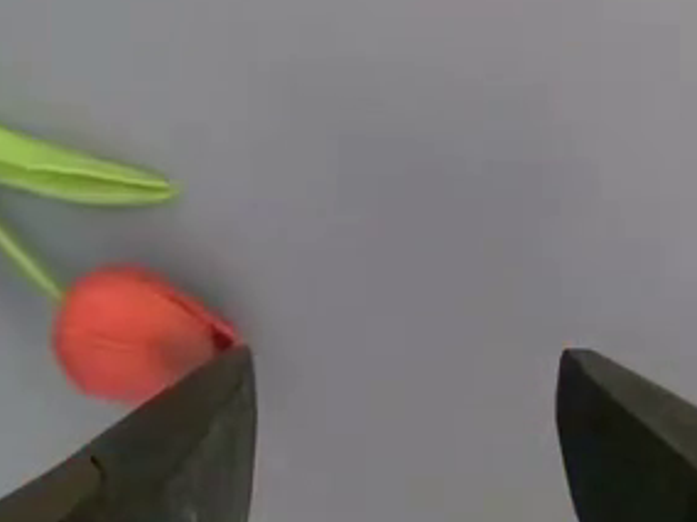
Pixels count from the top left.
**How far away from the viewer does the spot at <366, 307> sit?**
Maybe 8.3 inches.

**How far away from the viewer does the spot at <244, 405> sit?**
Maybe 3.7 inches.

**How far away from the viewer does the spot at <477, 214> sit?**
Maybe 7.7 inches.

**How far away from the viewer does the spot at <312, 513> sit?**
Maybe 9.4 inches.

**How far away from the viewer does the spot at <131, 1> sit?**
Maybe 7.7 inches.

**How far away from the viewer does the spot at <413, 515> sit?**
Maybe 9.1 inches.

